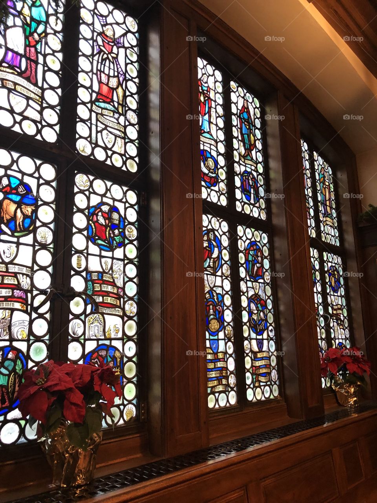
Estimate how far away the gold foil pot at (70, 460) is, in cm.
178.2
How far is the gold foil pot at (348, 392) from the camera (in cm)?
409.8
